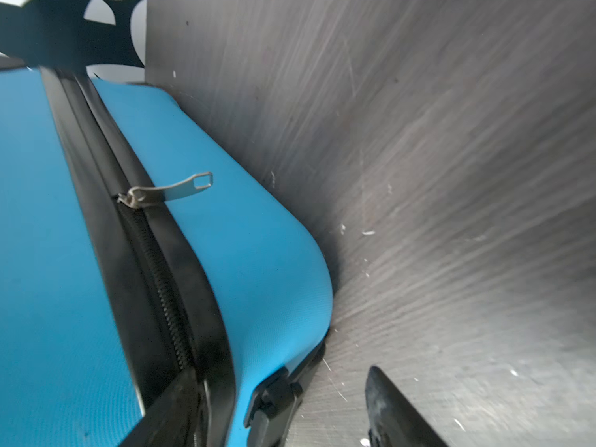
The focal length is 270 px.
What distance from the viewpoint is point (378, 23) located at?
122 mm

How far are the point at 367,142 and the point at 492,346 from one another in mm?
101

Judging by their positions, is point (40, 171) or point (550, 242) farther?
point (40, 171)

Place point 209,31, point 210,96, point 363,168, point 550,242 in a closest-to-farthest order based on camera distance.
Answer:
point 550,242 → point 363,168 → point 209,31 → point 210,96

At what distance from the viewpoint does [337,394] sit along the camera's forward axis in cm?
20.1

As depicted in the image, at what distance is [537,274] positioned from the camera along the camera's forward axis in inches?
3.91

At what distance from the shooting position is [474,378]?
12.3cm

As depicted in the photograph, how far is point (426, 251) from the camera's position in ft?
0.419

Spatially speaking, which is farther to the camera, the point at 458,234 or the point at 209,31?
the point at 209,31

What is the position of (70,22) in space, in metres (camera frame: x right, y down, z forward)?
(-0.298, -0.247, 0.333)

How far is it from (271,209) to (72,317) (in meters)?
0.100

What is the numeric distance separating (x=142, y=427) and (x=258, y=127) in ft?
0.611

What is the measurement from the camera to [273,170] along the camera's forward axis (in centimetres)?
20.3

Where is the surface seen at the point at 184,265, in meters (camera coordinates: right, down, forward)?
(-0.046, 0.016, 0.104)

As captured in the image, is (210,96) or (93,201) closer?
(93,201)

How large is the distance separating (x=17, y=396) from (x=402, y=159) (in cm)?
15.7

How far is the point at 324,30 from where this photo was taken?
14.4cm

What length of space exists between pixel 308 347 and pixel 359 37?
0.476ft

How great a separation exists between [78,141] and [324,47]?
0.479 ft

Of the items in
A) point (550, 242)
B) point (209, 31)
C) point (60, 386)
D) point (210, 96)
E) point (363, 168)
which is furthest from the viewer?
point (210, 96)

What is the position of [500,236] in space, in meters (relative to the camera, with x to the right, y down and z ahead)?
(0.076, 0.005, 0.105)

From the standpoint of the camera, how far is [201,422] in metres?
0.092

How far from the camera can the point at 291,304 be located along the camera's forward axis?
4.76 inches
